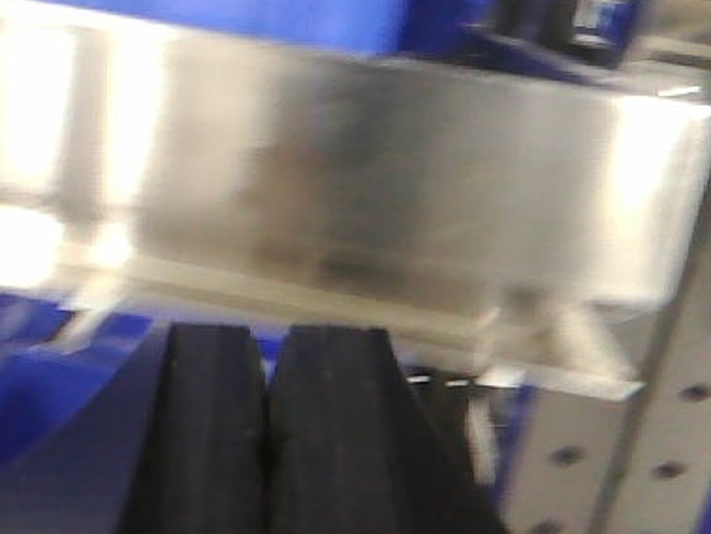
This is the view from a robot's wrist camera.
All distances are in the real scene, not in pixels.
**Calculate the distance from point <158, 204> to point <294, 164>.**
5.0 centimeters

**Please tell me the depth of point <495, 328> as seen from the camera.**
34.0 centimeters

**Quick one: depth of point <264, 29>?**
33.5 centimeters

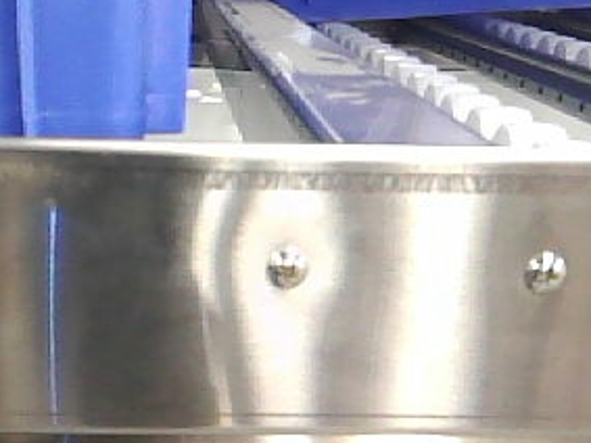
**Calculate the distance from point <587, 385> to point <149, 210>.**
11.3 centimeters

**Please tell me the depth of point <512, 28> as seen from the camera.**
82.3 centimeters

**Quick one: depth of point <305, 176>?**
22.8 centimeters

